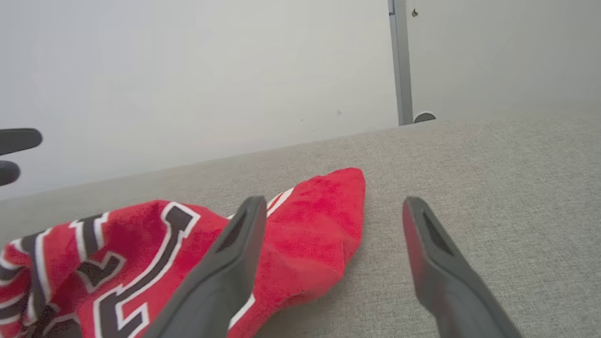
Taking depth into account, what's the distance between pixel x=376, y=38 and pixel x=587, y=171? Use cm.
33.2 cm.
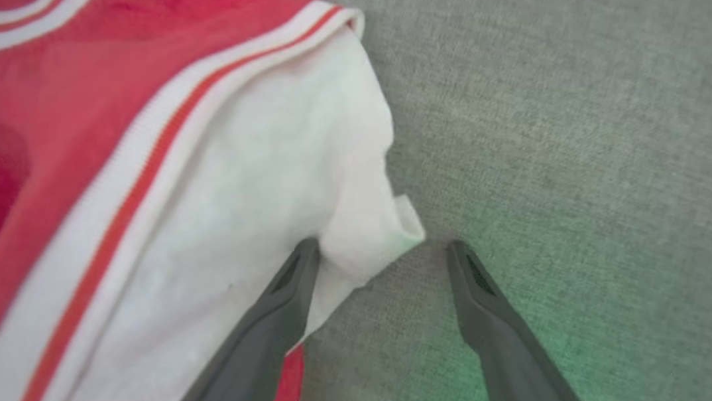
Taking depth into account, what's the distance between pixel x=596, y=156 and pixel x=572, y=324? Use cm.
5.6 cm.
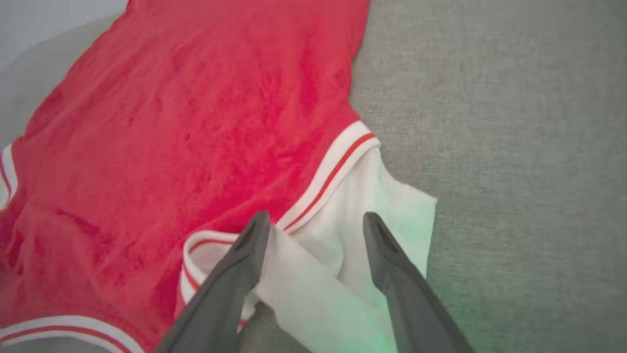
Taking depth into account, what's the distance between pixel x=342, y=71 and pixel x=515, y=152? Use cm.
11.0 cm.
